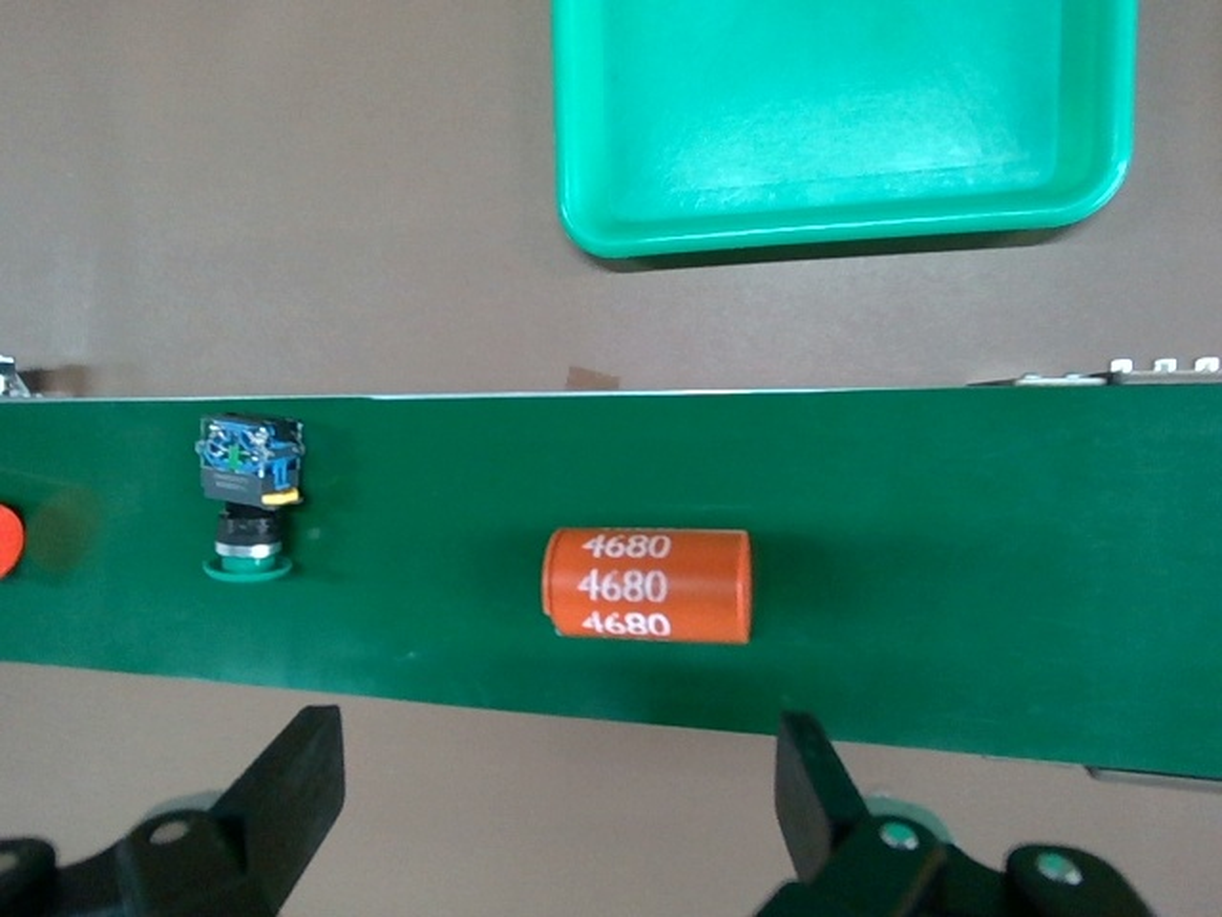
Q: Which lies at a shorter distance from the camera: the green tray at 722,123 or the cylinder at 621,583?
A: the cylinder
